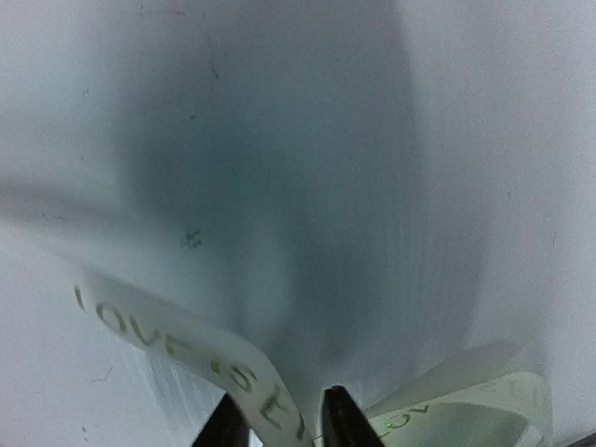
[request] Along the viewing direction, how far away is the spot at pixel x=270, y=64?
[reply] 0.081 m.
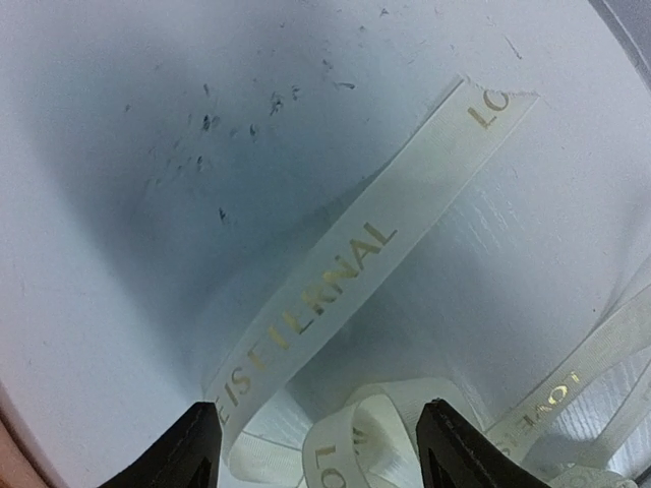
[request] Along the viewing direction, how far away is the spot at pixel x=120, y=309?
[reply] 0.131 m.
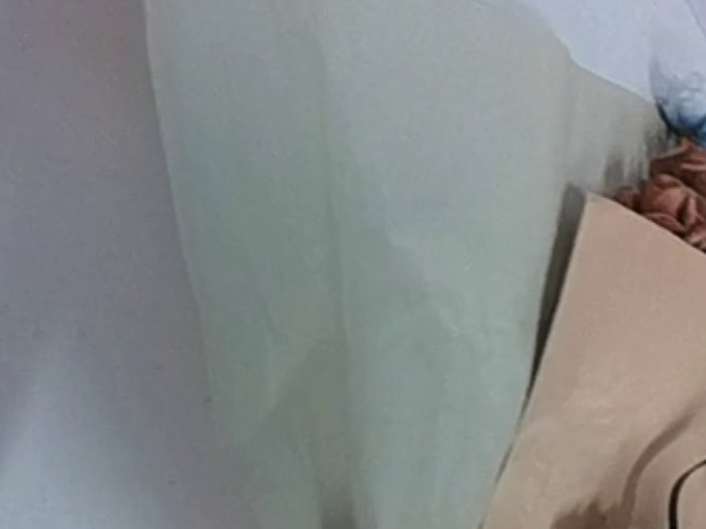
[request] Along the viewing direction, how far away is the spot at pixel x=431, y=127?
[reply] 0.271 m.
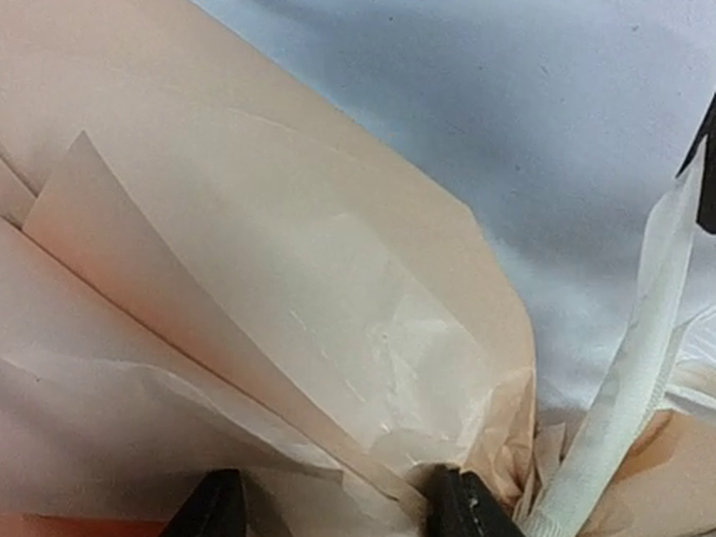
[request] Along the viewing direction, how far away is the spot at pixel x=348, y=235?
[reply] 0.101 m.
